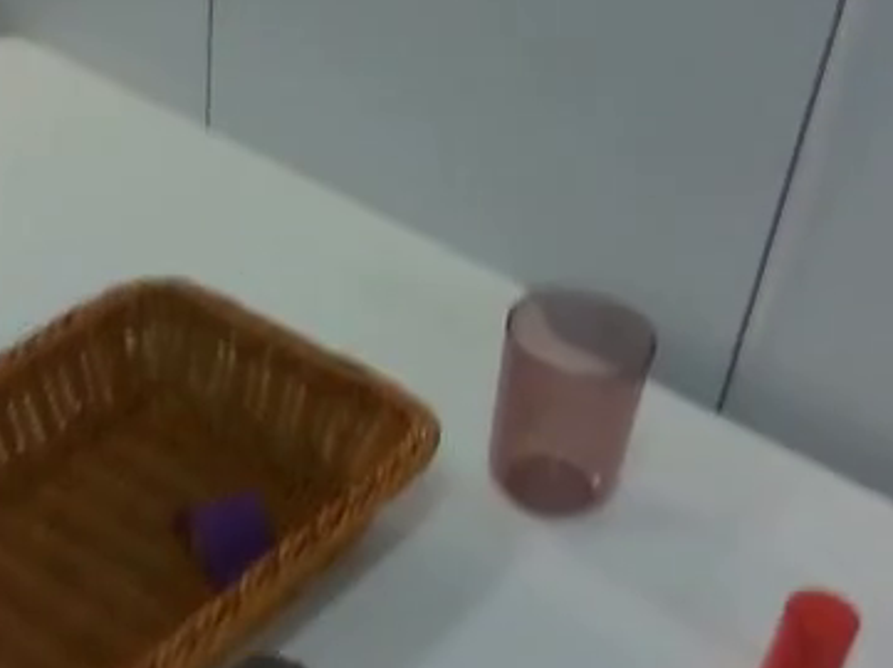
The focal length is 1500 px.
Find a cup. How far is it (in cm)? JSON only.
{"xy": [577, 350], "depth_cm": 73.0}
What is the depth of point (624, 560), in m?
0.721
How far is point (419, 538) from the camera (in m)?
0.727
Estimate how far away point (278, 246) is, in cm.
93.7
